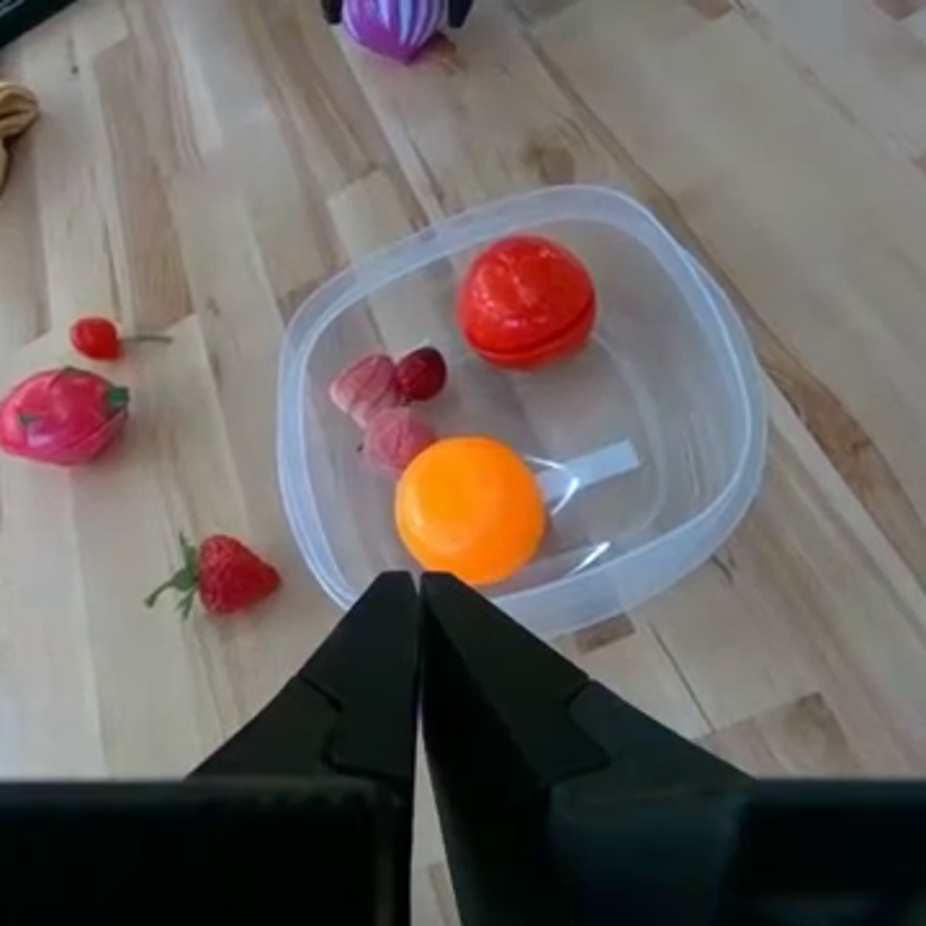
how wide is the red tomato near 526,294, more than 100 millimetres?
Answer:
no
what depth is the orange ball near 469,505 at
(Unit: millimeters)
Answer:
about 285 millimetres
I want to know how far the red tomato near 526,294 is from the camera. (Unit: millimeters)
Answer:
about 308 millimetres
